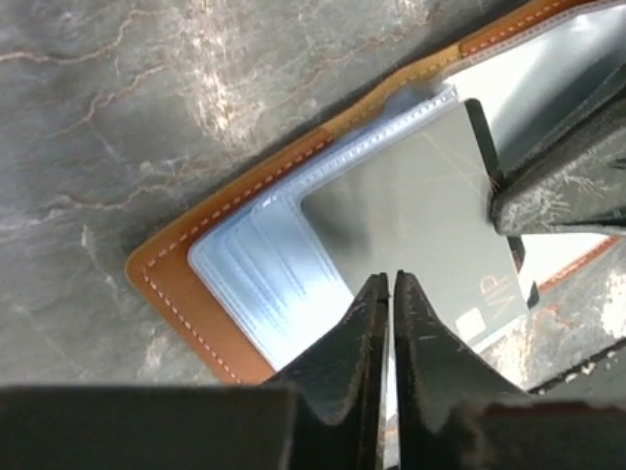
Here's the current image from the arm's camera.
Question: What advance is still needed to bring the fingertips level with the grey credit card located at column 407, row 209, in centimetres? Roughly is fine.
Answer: 2 cm

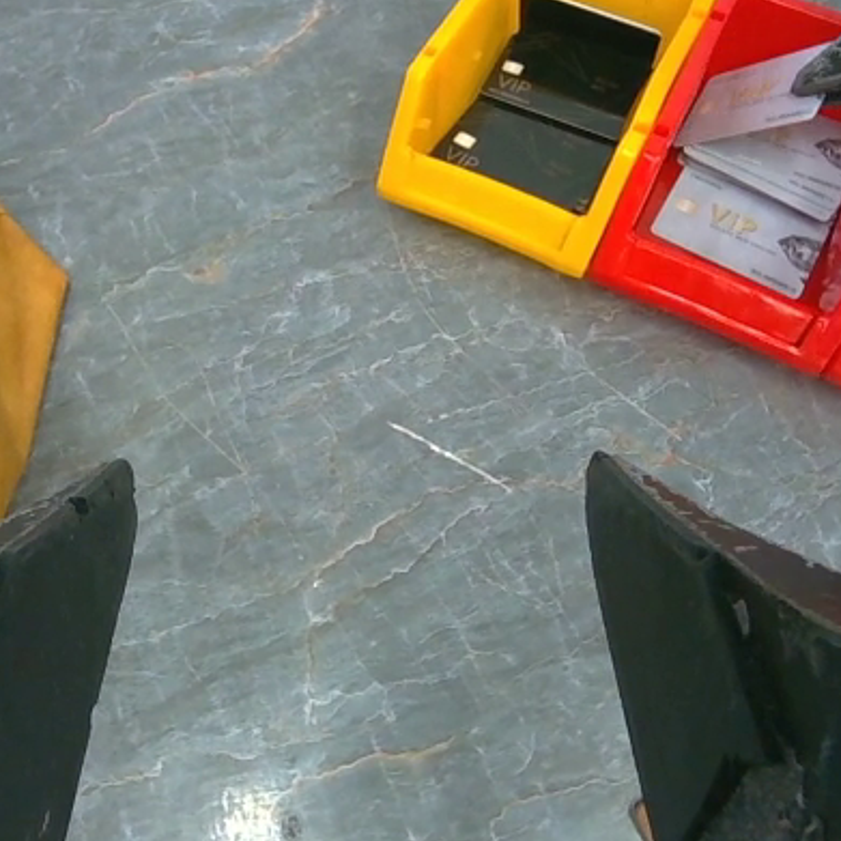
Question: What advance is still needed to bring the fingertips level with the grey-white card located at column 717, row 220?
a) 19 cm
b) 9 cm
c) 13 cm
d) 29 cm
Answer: d) 29 cm

